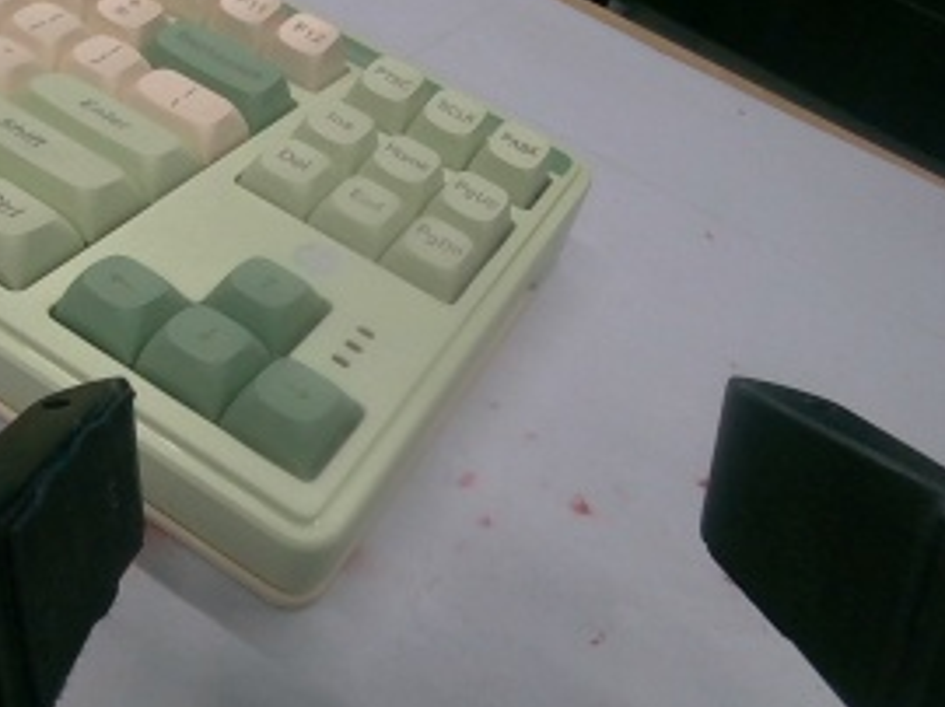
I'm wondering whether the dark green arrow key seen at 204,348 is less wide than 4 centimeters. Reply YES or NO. YES.
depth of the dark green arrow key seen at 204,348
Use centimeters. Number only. 13.2
